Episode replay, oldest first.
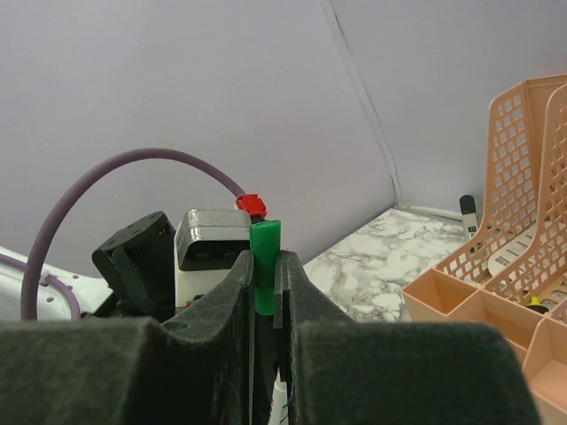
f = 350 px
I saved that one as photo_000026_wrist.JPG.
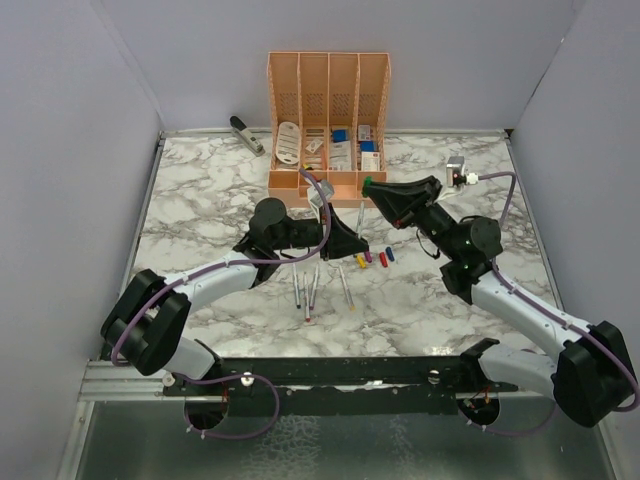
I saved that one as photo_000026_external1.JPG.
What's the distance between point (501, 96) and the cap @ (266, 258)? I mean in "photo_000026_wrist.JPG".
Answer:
about 20.5 in
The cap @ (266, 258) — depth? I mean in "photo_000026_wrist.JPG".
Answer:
about 5.4 in
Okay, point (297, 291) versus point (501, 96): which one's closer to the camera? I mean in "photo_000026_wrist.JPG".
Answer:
point (297, 291)
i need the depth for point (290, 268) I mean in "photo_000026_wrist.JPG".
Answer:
about 4.7 in
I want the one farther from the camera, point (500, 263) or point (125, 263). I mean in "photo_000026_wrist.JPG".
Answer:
point (500, 263)
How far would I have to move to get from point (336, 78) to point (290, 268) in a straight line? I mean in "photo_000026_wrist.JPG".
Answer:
about 31.3 in
